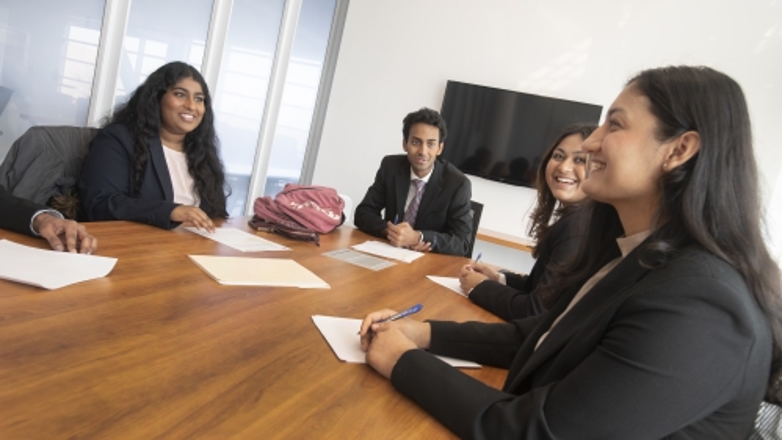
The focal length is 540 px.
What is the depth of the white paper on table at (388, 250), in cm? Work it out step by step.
Edge pixels: (352, 246), (423, 255)
Physical size ~ 33.6 cm
Size in pixels = sqrt((423 - 352)**2 + (255 - 246)**2) = 72 px
Distance from the camera = focal length * physical size / size in pixels = 540 * 33.6 / 72 = 252.0 cm
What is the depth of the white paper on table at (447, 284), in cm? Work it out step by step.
Edge pixels: (426, 277), (467, 296)
Physical size ~ 17.5 cm
Size in pixels = sqrt((467 - 426)**2 + (296 - 277)**2) = 45 px
Distance from the camera = focal length * physical size / size in pixels = 540 * 17.5 / 45 = 210.0 cm
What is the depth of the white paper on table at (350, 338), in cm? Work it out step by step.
Edge pixels: (327, 343), (481, 365)
Physical size ~ 36.3 cm
Size in pixels = sqrt((481 - 327)**2 + (365 - 343)**2) = 156 px
Distance from the camera = focal length * physical size / size in pixels = 540 * 36.3 / 156 = 125.7 cm
